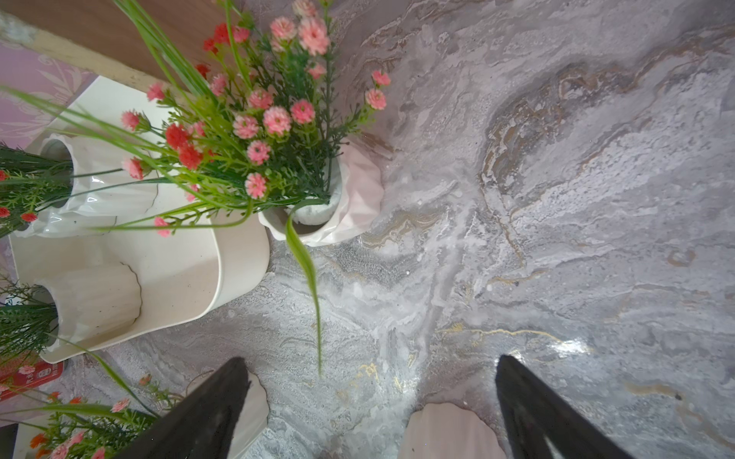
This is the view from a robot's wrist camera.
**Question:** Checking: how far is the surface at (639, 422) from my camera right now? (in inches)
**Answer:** It's about 7.5 inches away.

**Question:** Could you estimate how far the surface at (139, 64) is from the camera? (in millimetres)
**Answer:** Depth: 145 millimetres.

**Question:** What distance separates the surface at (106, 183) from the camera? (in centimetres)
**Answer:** 30.2 centimetres or so.

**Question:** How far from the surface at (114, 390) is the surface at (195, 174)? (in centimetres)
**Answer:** Roughly 51.9 centimetres in a straight line.

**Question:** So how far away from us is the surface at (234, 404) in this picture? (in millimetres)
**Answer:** I'd say 89 millimetres.

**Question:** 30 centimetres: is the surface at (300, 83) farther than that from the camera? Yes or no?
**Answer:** no

